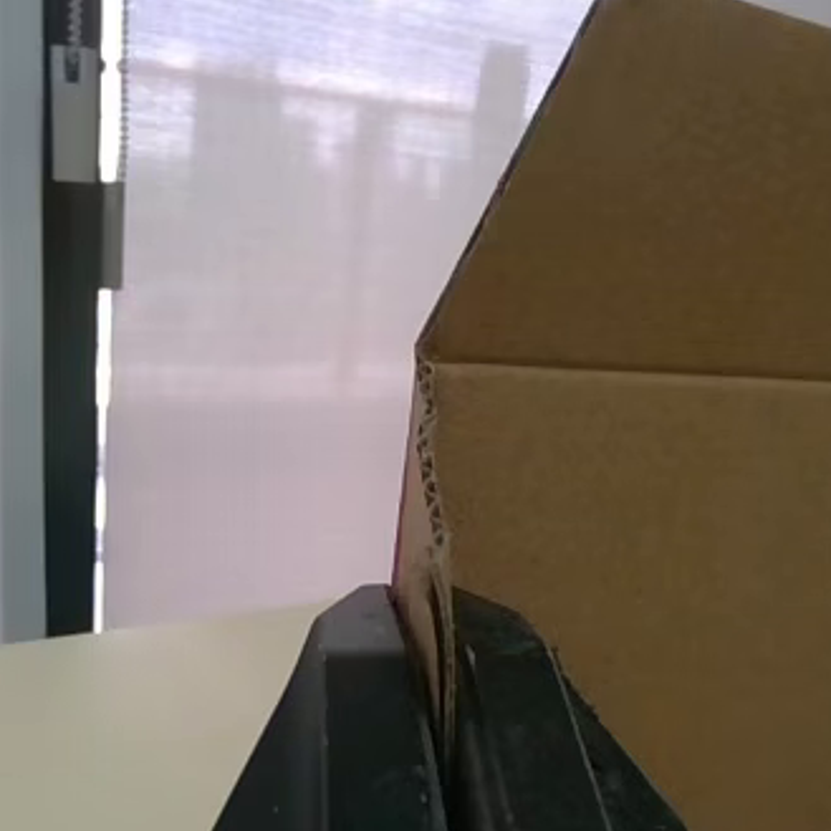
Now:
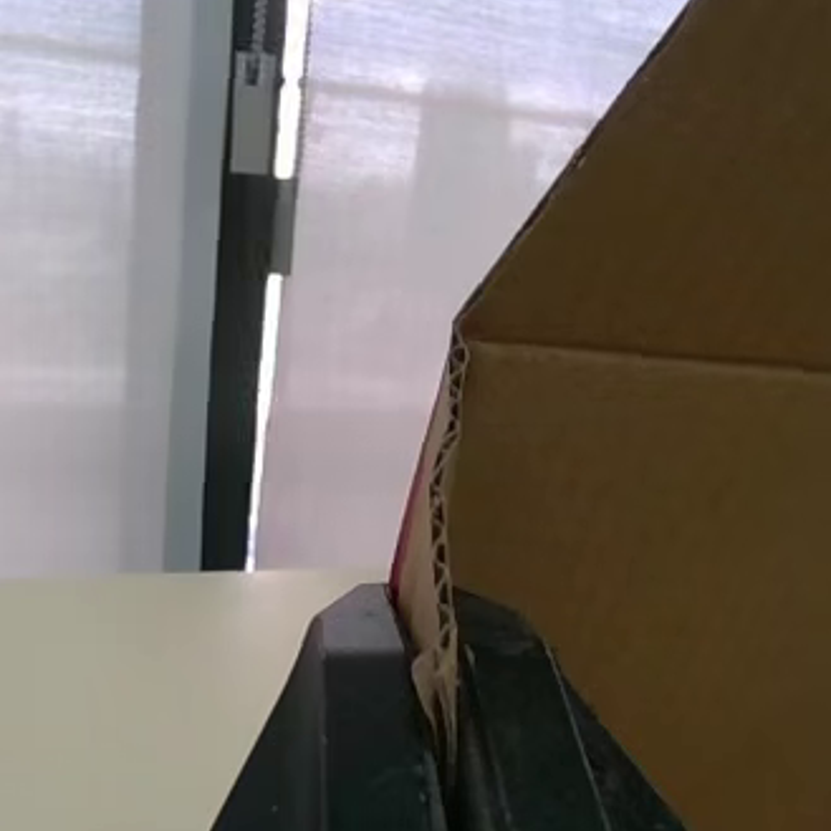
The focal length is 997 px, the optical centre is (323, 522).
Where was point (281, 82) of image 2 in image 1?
[101, 72]
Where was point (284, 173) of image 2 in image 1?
[109, 171]
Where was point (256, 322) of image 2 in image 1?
[86, 340]
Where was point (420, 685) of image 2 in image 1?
on the gripper
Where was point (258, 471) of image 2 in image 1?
[99, 501]
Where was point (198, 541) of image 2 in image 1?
[38, 585]
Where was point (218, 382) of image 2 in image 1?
[48, 409]
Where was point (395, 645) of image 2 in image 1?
on the gripper
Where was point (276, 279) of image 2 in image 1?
[104, 292]
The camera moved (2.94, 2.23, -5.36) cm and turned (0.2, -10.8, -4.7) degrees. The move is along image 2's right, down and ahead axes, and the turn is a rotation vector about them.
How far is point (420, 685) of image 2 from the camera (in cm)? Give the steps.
Same point in image 1: it moves with the camera, so can't triangulate
Depth: about 7.3 cm
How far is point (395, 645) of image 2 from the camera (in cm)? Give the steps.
Same point in image 1: it moves with the camera, so can't triangulate
Depth: about 7.7 cm
